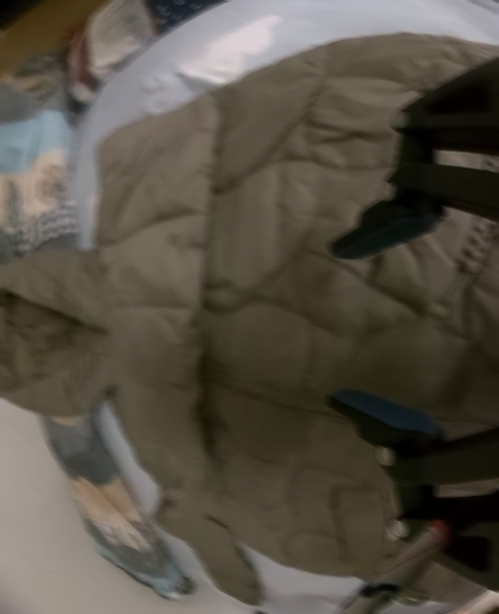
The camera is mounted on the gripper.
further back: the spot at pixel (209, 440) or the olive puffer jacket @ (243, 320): the spot at pixel (209, 440)
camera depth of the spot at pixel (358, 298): 13.3 cm
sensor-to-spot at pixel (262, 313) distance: 17.1 cm
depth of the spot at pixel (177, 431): 23.5 cm
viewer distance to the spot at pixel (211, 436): 22.2 cm
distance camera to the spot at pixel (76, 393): 32.2 cm
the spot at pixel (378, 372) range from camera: 13.2 cm
